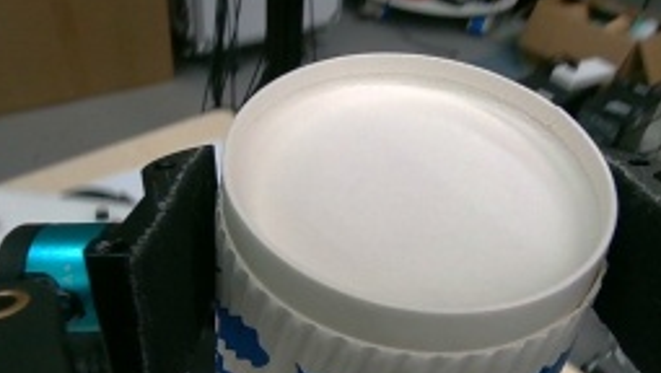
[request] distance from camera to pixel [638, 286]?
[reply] Seen from the camera, pixel [638, 286] lies at a depth of 8.6cm.
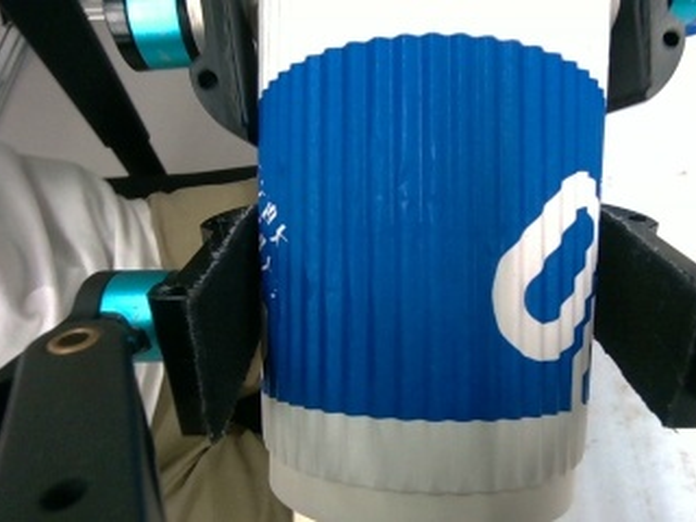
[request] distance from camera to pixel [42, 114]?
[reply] Seen from the camera, pixel [42, 114] lies at a depth of 128.9cm.
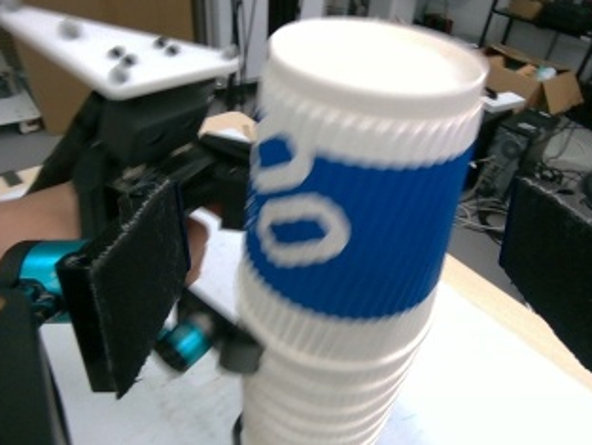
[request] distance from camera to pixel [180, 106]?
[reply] Seen from the camera, pixel [180, 106] lies at a depth of 17.4cm.
